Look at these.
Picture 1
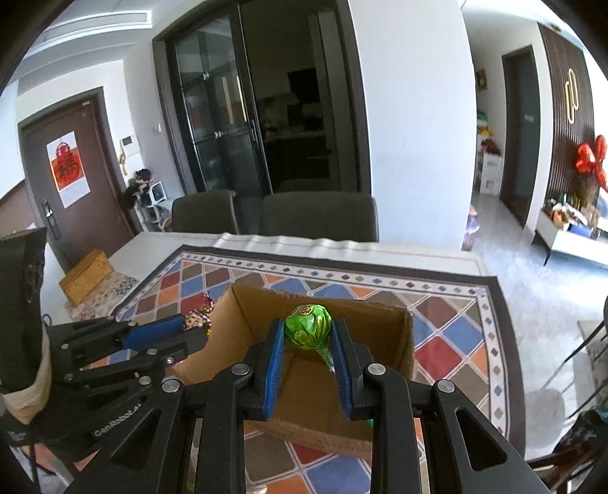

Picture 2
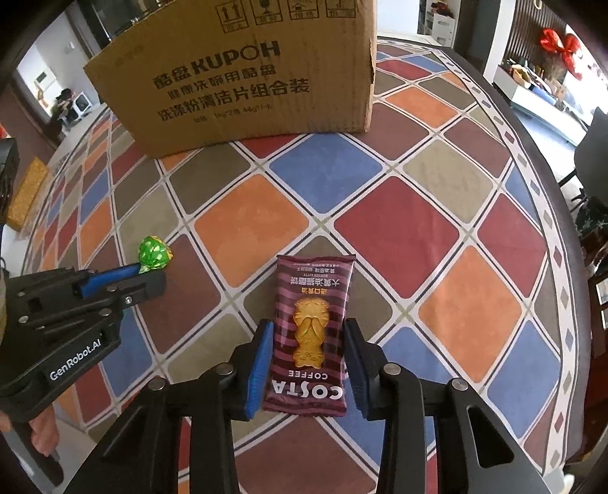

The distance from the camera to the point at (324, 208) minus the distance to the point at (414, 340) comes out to 3.6 cm.
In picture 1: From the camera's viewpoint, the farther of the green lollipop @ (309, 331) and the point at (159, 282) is the point at (159, 282).
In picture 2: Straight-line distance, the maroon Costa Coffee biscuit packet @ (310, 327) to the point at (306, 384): 3.0 cm.
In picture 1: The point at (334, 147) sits 141.6 cm from the camera.
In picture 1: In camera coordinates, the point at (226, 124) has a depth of 142.0 cm.
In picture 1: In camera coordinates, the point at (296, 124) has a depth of 143.1 cm.
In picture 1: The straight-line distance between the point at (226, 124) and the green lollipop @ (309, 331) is 176.8 cm.
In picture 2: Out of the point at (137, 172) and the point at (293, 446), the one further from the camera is the point at (137, 172).
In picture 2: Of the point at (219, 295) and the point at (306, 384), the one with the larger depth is the point at (219, 295).
